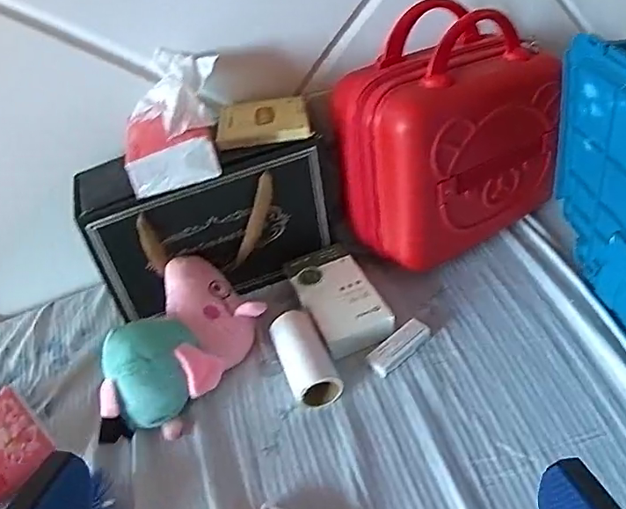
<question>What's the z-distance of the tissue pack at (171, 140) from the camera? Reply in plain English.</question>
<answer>The estimated depth of the tissue pack at (171, 140) from the camera is 46.9 centimetres.</answer>
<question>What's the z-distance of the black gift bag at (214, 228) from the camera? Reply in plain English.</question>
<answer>The estimated depth of the black gift bag at (214, 228) from the camera is 54.6 centimetres.</answer>
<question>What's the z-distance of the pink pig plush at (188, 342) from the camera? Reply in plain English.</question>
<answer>The estimated depth of the pink pig plush at (188, 342) from the camera is 49.8 centimetres.</answer>
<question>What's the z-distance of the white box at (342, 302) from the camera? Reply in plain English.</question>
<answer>The estimated depth of the white box at (342, 302) from the camera is 56.5 centimetres.</answer>
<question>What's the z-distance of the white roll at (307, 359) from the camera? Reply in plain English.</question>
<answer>The estimated depth of the white roll at (307, 359) from the camera is 50.7 centimetres.</answer>
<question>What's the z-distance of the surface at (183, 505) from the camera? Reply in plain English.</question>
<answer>The estimated depth of the surface at (183, 505) from the camera is 44.1 centimetres.</answer>
